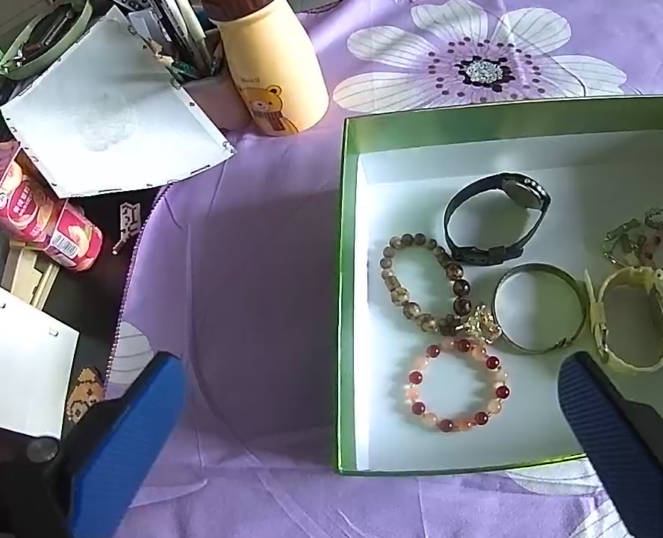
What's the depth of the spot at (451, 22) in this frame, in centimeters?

Approximately 39.5 centimeters.

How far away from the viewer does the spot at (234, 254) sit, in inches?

Approximately 13.3 inches.

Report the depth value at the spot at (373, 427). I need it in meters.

Approximately 0.259 meters.

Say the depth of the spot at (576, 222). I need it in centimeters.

Approximately 28.1 centimeters.

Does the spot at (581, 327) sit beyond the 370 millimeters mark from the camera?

No.

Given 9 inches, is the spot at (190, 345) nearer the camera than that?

No.

